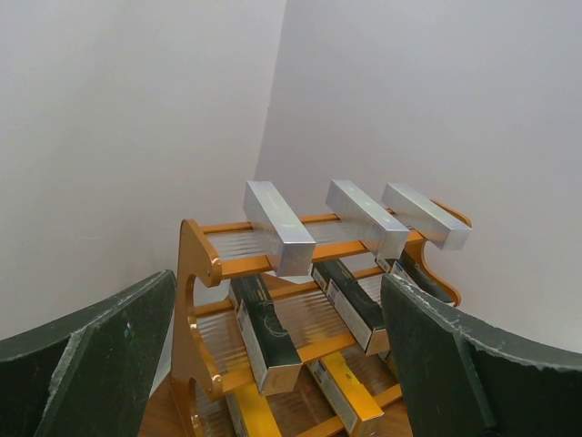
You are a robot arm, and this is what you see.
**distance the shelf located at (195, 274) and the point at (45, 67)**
9 in

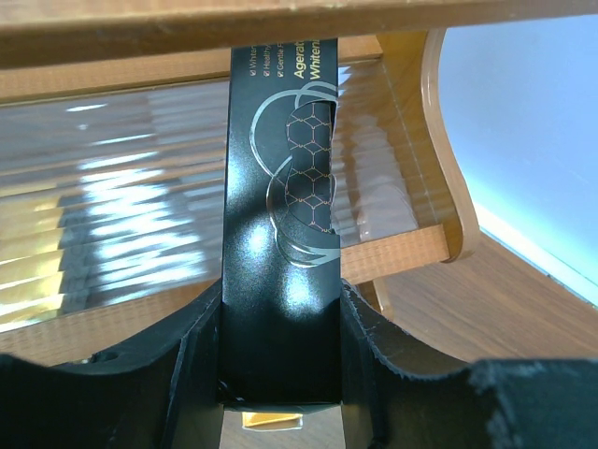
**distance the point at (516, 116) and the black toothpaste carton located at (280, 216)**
10 in

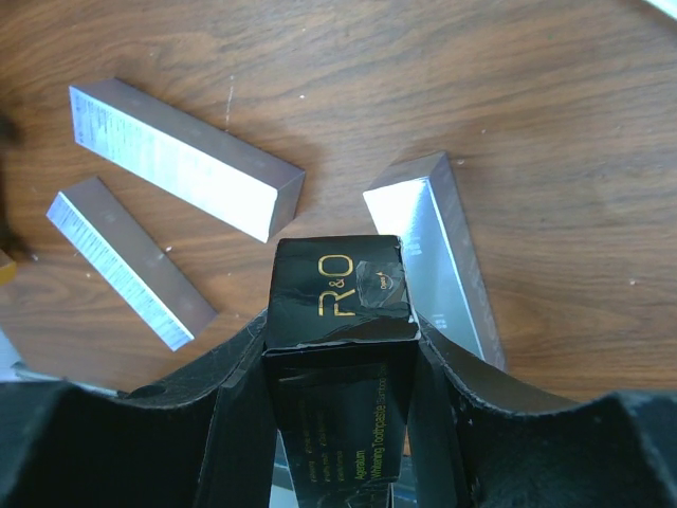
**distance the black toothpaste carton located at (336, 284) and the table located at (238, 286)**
11 in

